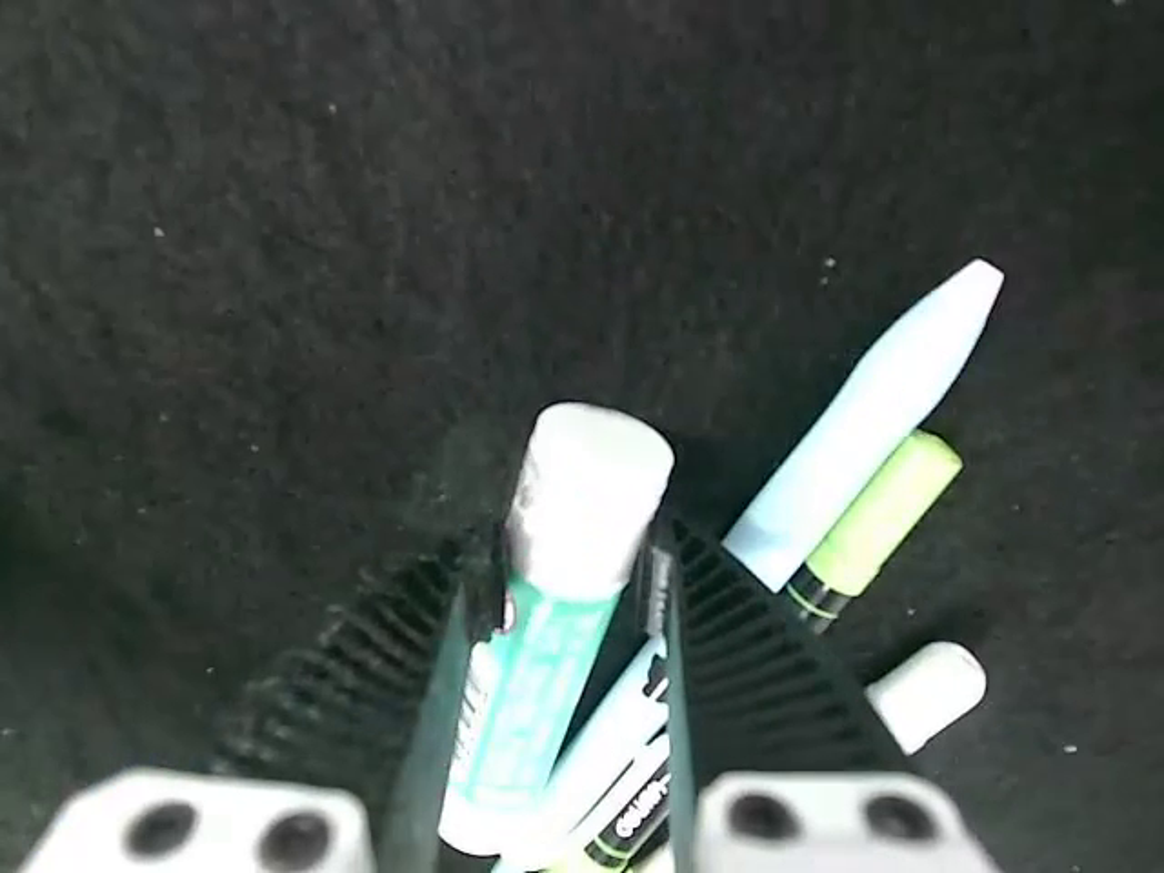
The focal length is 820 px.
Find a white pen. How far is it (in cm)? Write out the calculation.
Pixel: (928, 682)
Endpoints: (906, 658), (953, 723)
Size in the image = √((953 - 906)² + (723 - 658)²) = 80 px
True size ≈ 1.3 cm
Depth = focal length · true size / size in the image = 820 · 1.3 / 80 = 13.3 cm
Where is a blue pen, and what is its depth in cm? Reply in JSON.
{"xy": [873, 419], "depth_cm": 11.6}
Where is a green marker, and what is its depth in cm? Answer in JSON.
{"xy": [883, 519], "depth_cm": 12.3}
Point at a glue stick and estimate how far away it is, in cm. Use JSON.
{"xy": [582, 481], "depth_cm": 11.5}
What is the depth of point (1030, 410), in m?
0.123
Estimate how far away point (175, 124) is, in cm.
10.9
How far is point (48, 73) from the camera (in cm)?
10.6
